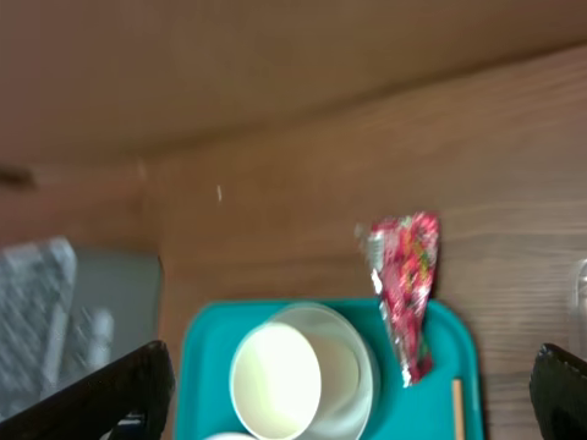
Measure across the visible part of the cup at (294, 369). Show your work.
Real size ≈ 8.6 cm
Endpoints: (235, 410), (337, 341)
Size in pixels = √((337 − 235)² + (410 − 341)²) = 123 px
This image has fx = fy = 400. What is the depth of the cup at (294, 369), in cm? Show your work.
Depth = focal length × real size ÷ size in pixels = 400 × 8.6 ÷ 123 = 28.0 cm
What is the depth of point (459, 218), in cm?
33.7
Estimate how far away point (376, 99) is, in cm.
40.4
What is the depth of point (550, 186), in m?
0.309
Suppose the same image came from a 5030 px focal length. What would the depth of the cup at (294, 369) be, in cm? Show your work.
Depth = focal length × real size ÷ size in pixels = 5030 × 8.6 ÷ 123 = 351.7 cm
